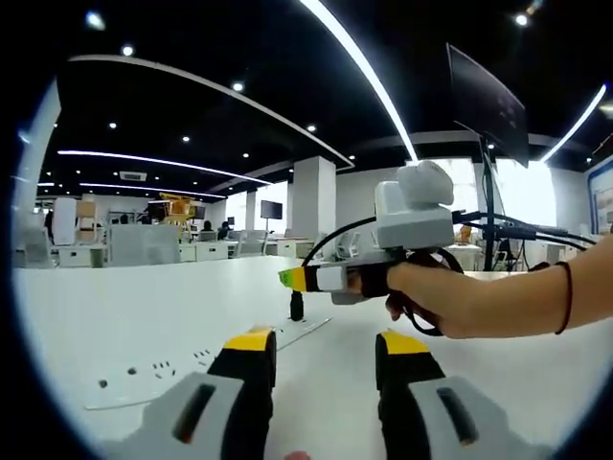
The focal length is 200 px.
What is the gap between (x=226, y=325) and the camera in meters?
0.21

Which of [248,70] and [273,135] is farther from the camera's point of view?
[273,135]

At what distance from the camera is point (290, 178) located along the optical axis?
573.0cm

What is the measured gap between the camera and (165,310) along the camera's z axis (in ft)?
0.69

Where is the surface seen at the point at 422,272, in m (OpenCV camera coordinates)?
(0.073, 0.027, 0.132)

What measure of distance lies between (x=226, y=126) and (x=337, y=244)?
348.5 centimetres

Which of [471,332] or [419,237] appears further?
[419,237]

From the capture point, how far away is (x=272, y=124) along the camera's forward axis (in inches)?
126.35

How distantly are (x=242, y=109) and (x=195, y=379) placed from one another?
3566 mm

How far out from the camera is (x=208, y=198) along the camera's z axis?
585.7 centimetres

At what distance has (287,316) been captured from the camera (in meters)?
0.25

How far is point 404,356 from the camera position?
0.09 metres

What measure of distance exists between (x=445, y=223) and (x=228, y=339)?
23.1 cm

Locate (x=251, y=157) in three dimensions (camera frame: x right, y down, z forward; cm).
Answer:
(-174.2, -194.3, 456.1)

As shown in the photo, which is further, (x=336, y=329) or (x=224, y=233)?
(x=224, y=233)

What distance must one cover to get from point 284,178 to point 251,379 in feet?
19.92

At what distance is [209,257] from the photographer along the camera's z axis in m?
1.91
